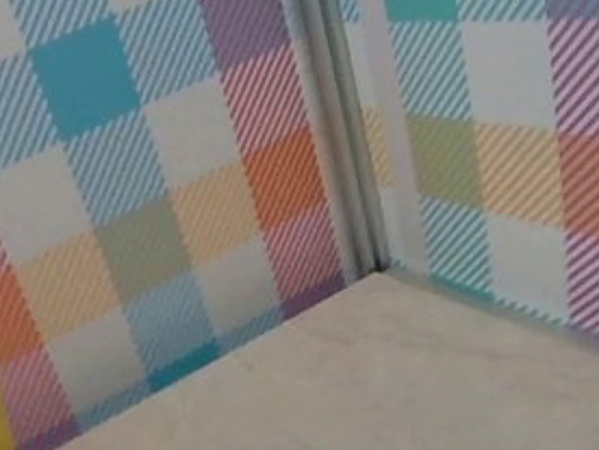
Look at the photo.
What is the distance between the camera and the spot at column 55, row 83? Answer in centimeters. Roughly 75.9 centimeters.
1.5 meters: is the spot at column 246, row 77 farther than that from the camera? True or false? false
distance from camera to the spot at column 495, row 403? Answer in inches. 27.6 inches from the camera.
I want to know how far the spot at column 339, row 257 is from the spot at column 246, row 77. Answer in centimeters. Roughly 24.0 centimeters in a straight line.
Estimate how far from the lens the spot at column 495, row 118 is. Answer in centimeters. 78.4 centimeters from the camera.
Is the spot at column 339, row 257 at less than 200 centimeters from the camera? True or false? true
